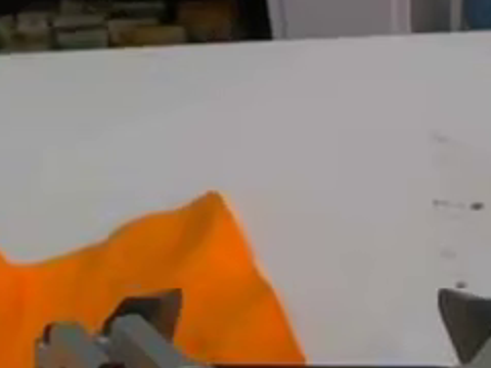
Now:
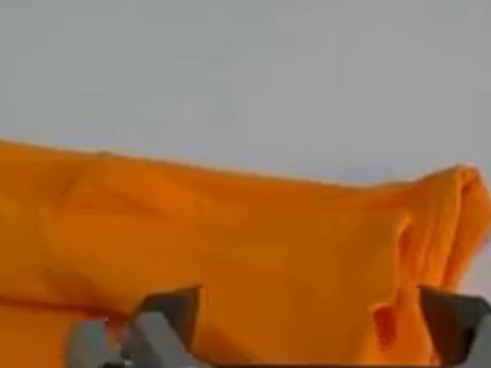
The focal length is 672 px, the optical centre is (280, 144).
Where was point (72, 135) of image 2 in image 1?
out of view
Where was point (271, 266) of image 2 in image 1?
out of view
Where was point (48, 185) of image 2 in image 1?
out of view
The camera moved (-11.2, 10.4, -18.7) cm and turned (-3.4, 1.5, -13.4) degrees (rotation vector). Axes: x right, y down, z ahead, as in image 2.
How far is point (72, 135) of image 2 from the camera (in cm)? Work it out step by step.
Same point in image 1: out of view, so can't triangulate
Estimated depth ≈ 36.1 cm
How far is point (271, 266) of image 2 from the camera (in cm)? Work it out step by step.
Same point in image 1: out of view, so can't triangulate
Estimated depth ≈ 30.2 cm
